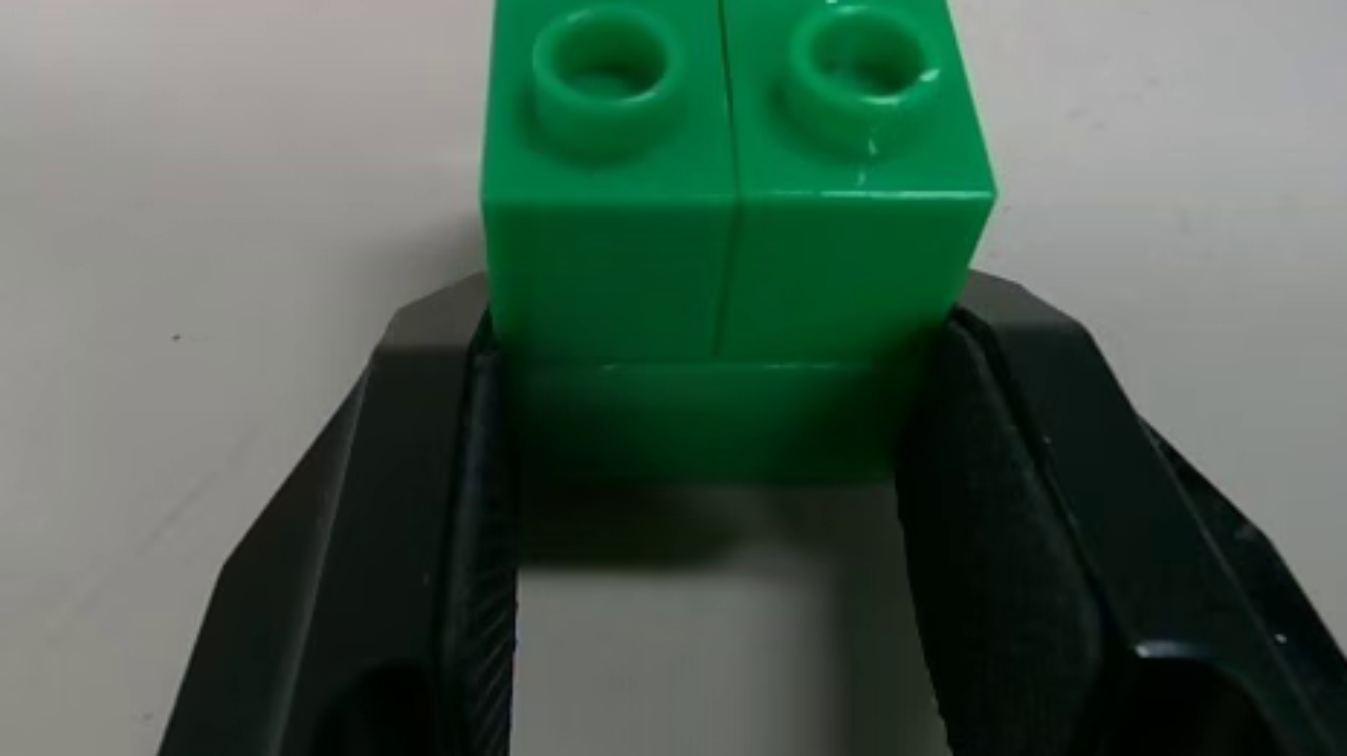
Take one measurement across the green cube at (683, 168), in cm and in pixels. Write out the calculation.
Real size ≈ 3.3 cm
Edges: (481, 171), (988, 165)
Apparent size = √((988 - 481)² + (171 - 165)²) = 507 px
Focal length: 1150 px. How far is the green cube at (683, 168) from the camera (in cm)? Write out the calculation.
Distance = focal length · real size / apparent size = 1150 · 3.3 / 507 = 7.5 cm
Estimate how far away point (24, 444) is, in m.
0.098
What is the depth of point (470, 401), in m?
0.079
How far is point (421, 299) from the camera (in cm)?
9.6
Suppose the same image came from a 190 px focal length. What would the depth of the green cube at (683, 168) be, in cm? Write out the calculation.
Distance = focal length · real size / apparent size = 190 · 3.3 / 507 = 1.2 cm
